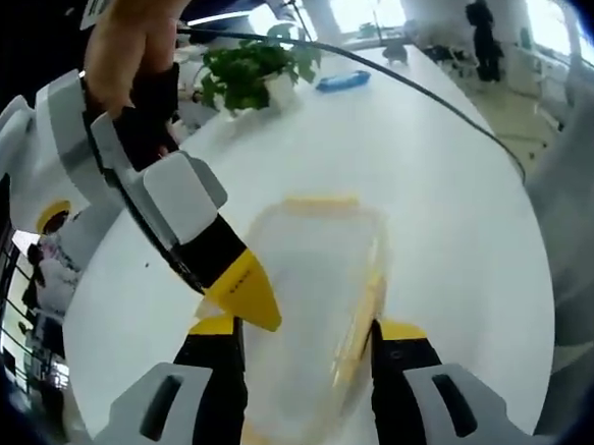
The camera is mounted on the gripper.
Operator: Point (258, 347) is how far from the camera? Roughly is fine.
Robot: 0.18m
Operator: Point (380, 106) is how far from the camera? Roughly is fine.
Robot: 0.41m
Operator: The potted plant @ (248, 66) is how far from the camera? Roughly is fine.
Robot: 0.45m
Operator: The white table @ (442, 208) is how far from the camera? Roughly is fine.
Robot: 0.20m
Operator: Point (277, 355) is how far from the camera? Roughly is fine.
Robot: 0.17m
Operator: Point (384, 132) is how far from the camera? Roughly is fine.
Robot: 0.33m
